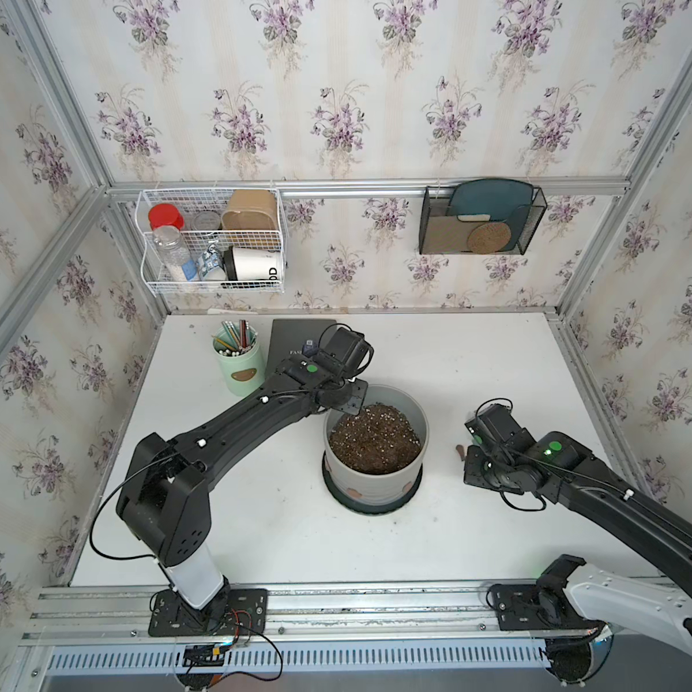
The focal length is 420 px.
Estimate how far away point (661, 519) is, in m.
0.46
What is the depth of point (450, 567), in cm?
81.2
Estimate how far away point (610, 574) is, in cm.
61.2
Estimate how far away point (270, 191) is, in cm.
93.6
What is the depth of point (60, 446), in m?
0.83
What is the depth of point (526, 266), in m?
1.17
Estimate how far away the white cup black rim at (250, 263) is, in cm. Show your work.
Opposite edges: (222, 263), (279, 263)
Real size ~ 12.5 cm
Size in the image = 279 - 222 = 57 px
Depth = focal length * real size / size in the image = 420 * 12.5 / 57 = 92.1 cm
